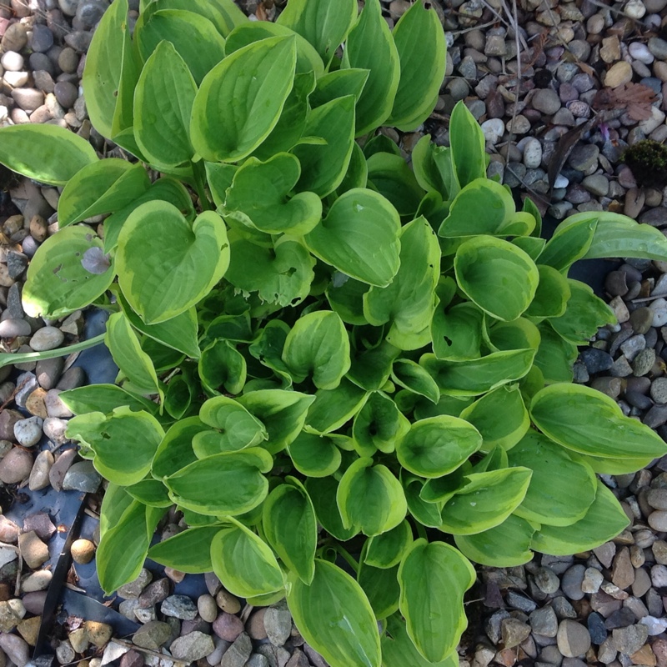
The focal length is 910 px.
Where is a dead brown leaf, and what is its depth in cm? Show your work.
Pixel: (626, 100)
Opposite edges: (594, 98), (654, 101)
Size in pixels = √((654 - 594)² + (101 - 98)²) = 60 px
True size ≈ 4.1 cm
Distance = focal length × true size / size in pixels = 910 × 4.1 / 60 = 62.2 cm
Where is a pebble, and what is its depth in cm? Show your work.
Pixel: (278, 624)
Opposite edges: (277, 645), (278, 603)
Size in pixels = √((278 - 277)² + (645 - 603)²) = 42 px
True size ≈ 2.5 cm
Distance = focal length × true size / size in pixels = 910 × 2.5 / 42 = 54.2 cm
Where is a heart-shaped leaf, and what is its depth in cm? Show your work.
Pixel: (166, 107)
Opposite edges: (164, 42), (164, 165)
Size in pixels = 165 - 42 = 123 px
True size ≈ 6.1 cm
Distance = focal length × true size / size in pixels = 910 × 6.1 / 123 = 45.1 cm
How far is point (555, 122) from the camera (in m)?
0.619
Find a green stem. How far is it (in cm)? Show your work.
Pixel: (200, 183)
Opposite edges: (197, 162), (206, 210)
Size in pixels = √((206 - 197)² + (210 - 162)²) = 49 px
True size ≈ 2.7 cm
Distance = focal length × true size / size in pixels = 910 × 2.7 / 49 = 50.1 cm
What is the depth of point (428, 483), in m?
0.479
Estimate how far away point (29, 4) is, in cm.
62.1
